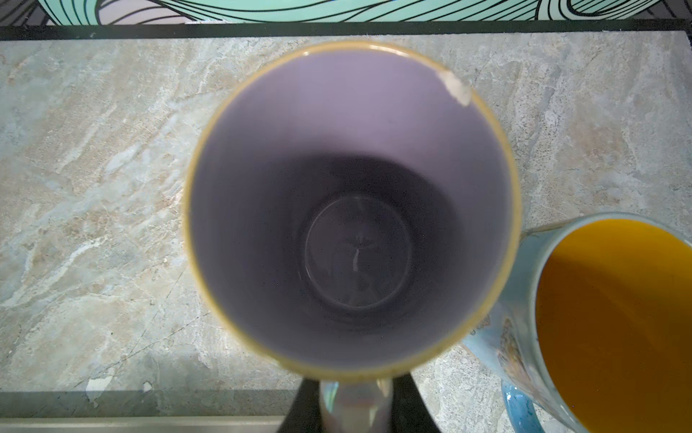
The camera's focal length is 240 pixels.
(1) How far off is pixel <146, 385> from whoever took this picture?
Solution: Around 7.5 in.
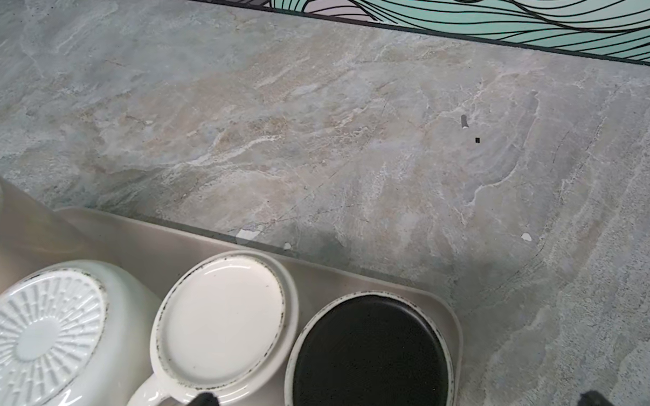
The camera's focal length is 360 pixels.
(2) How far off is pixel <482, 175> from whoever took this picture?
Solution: Around 13.0 in.
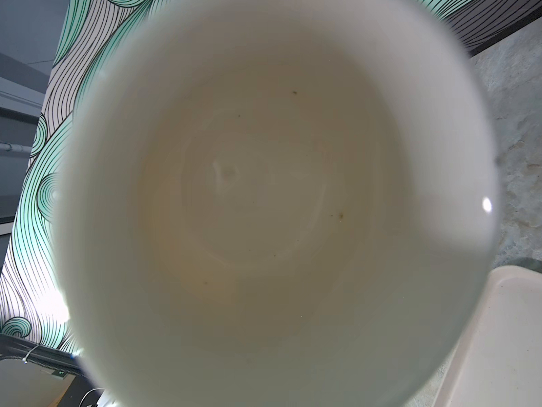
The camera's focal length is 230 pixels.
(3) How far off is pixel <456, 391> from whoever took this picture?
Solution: Around 10.6 in.
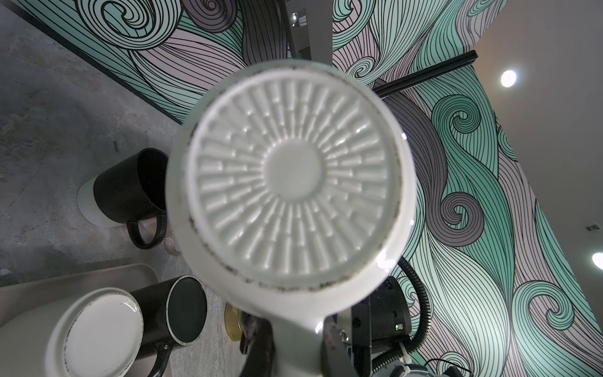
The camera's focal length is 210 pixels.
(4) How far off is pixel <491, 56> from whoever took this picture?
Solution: Around 27.0 in.
